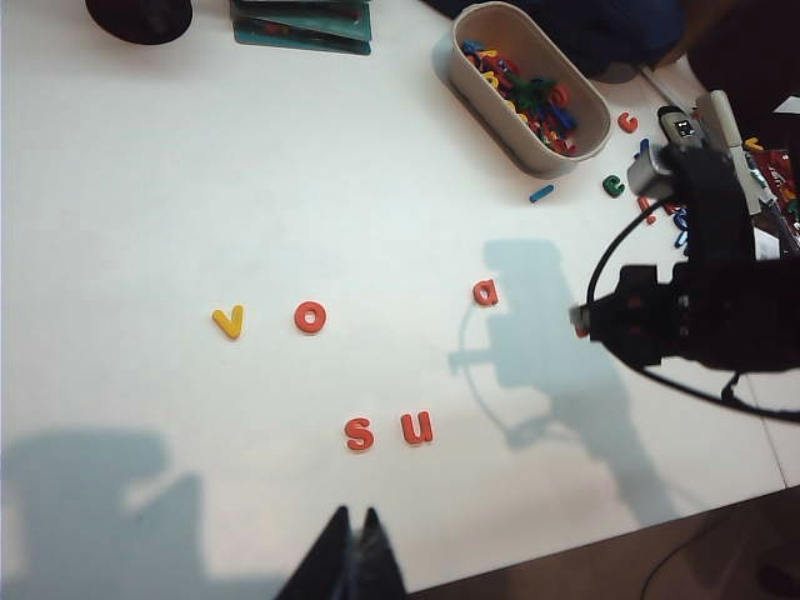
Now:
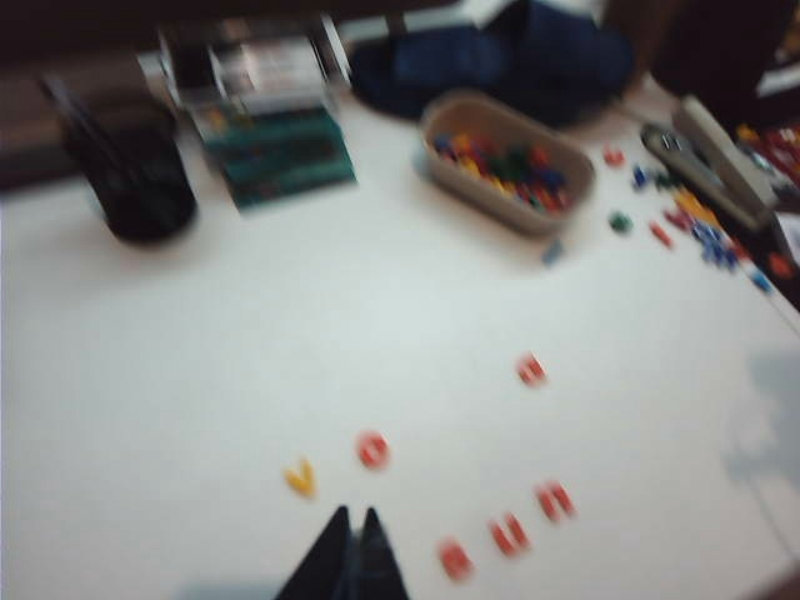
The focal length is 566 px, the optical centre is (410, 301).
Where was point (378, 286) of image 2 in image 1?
[361, 165]
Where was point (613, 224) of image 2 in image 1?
[606, 184]
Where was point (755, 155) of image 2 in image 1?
[754, 166]
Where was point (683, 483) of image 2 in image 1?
[591, 435]
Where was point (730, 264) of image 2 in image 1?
hidden
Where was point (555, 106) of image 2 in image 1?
[591, 49]
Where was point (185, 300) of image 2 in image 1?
[156, 109]
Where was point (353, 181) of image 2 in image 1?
[366, 52]
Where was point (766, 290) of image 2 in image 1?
hidden
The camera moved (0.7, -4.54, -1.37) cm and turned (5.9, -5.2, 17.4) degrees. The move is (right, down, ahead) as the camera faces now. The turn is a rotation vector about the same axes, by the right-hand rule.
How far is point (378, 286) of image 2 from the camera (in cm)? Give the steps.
Same point in image 1: (361, 165)
Lens distortion: small
Without the rotation = (361, 165) rotated by (-5.9, 5.2, -17.4) degrees = (383, 238)
Parallax in y = 238 - 286 = -48 px
Pixels from centre = 238 - 301 = -63 px
Depth = (focal length · move down - pixels from centre · move ahead) / parallax = (566 · (-4.54) - (-63) · (-1.37)) / (-48) = (-2569.64 - 86.31) / (-48) = -2655.95 / (-48) = 55.3 cm
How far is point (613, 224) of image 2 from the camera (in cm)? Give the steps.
Same point in image 1: (606, 184)
Lens distortion: small
Without the rotation = (606, 184) rotated by (-5.9, 5.2, -17.4) degrees = (623, 179)
Parallax in y = 179 - 224 = -45 px
Pixels from centre = 179 - 301 = -122 px
Depth = (focal length · move down - pixels from centre · move ahead) / parallax = (566 · (-4.54) - (-122) · (-1.37)) / (-45) = (-2569.64 - 167.14) / (-45) = -2736.78 / (-45) = 60.8 cm
